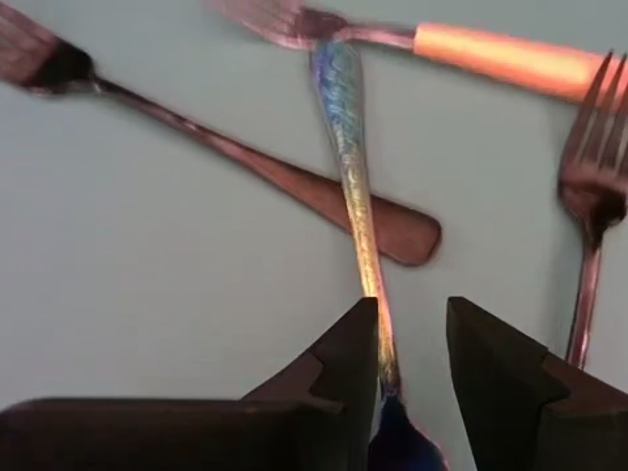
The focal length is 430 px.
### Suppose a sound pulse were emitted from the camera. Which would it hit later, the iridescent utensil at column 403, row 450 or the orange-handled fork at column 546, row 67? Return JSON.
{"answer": "the orange-handled fork"}

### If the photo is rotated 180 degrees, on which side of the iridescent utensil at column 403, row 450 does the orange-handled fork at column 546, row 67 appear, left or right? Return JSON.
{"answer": "left"}

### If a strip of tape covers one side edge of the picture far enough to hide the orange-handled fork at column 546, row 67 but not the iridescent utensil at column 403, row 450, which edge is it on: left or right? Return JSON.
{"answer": "right"}

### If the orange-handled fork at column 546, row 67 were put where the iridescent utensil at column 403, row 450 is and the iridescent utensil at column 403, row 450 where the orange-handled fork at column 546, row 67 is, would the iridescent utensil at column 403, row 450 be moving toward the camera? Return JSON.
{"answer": "no"}

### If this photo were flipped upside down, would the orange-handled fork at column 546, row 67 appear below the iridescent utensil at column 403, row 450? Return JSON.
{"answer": "yes"}

